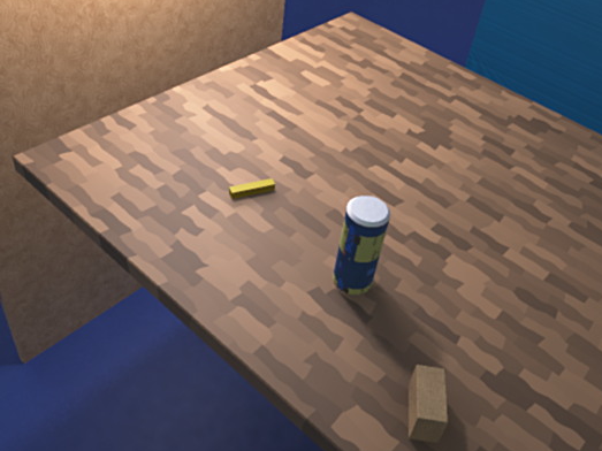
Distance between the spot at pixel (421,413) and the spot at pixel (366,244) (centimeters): 19.9 cm
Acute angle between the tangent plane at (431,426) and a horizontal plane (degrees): 89 degrees
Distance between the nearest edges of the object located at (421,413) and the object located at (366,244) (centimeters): 13.5 cm
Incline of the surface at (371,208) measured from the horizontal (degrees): 0 degrees
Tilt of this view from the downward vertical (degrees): 45 degrees
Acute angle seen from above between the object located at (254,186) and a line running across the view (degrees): 23 degrees
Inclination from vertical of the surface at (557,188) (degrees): 90 degrees
